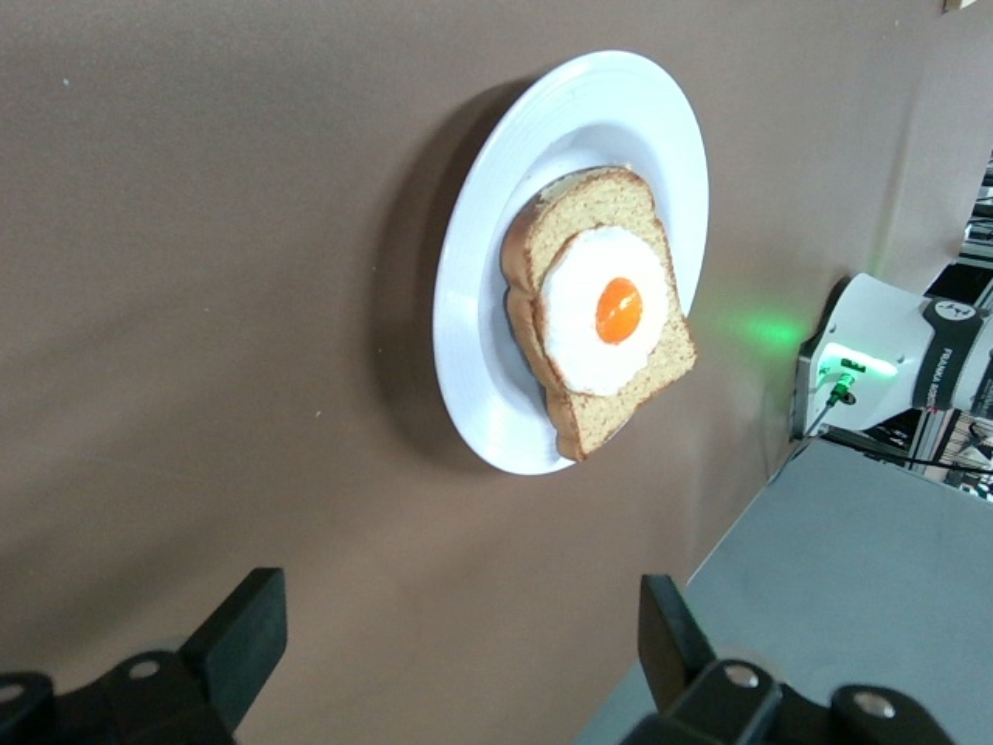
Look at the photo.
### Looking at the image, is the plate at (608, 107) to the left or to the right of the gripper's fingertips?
right

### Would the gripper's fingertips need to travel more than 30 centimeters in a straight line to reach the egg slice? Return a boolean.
false

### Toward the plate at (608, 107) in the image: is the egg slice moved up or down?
up

